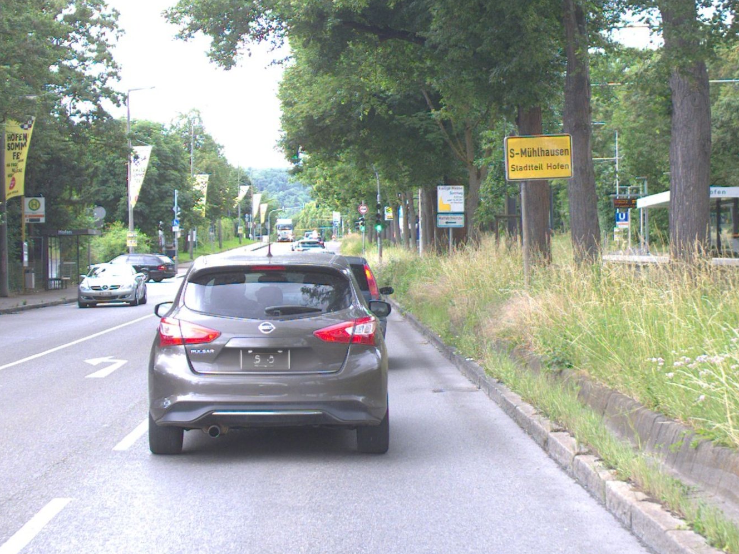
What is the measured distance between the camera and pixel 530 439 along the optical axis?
15451mm

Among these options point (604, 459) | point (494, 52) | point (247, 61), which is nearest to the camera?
point (604, 459)

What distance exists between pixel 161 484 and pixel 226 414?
926mm

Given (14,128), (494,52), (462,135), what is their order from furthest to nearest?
(14,128), (462,135), (494,52)

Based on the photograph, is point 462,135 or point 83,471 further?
point 462,135

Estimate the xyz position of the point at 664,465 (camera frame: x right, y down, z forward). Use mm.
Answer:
(1796, 1141, 11663)

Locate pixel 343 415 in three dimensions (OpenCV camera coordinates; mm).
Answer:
(-178, 950, 13174)

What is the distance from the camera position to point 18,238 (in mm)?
64667

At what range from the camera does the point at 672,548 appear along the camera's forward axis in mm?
9517

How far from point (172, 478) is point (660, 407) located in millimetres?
3436

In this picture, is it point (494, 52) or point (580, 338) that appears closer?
point (580, 338)

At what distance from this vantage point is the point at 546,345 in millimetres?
20710

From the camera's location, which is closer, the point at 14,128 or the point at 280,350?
the point at 280,350

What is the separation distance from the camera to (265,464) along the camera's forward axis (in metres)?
13.5

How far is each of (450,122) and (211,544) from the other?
1848 inches

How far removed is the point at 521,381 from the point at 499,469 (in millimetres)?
5669

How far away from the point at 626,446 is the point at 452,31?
82.3ft

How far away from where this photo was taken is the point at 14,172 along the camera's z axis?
70.4m

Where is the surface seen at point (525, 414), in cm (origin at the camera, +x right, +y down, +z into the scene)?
(143, 126, 1761)

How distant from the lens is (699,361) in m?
12.3

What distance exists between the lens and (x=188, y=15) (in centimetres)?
3851

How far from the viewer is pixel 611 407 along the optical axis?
48.9 ft

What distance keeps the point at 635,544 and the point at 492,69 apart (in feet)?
90.5
